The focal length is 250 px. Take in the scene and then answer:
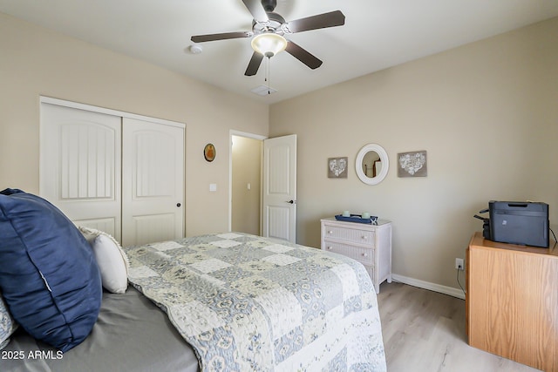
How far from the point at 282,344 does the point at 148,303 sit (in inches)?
22.6

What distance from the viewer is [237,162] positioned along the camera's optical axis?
506 cm

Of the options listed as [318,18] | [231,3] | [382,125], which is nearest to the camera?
[318,18]

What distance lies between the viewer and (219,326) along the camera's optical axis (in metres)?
0.89

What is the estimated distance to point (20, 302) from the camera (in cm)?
72

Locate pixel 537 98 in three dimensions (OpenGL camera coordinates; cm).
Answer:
(228, 78, -225)

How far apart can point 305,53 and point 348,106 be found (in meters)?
1.58

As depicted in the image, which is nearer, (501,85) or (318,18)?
(318,18)

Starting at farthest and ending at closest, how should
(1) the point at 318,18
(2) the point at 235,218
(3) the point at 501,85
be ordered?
(2) the point at 235,218
(3) the point at 501,85
(1) the point at 318,18

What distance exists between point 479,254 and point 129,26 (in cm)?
344

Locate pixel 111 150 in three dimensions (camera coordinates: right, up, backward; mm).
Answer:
(-1836, 391, -2779)

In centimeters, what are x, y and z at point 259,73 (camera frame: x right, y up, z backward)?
(-25, 143, -324)

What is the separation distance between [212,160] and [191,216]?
0.84 m

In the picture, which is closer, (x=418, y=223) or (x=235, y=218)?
(x=418, y=223)

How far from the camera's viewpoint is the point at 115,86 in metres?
2.77

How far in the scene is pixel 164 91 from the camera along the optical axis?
124 inches

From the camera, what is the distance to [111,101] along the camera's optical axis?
108 inches

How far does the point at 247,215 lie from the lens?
16.7 feet

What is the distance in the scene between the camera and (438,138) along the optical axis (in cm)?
276

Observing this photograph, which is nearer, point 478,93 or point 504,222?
point 504,222

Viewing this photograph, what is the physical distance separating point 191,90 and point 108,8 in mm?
1358

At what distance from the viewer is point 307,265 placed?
4.89 feet

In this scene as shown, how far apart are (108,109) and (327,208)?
2.96 metres
